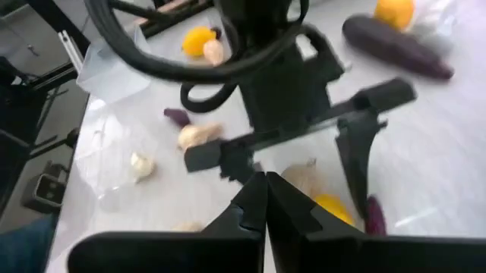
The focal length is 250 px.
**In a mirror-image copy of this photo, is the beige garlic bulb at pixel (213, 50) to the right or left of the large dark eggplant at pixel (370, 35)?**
Right.

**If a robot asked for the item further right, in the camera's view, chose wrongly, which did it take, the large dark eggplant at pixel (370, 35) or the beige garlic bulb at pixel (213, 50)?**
The beige garlic bulb.

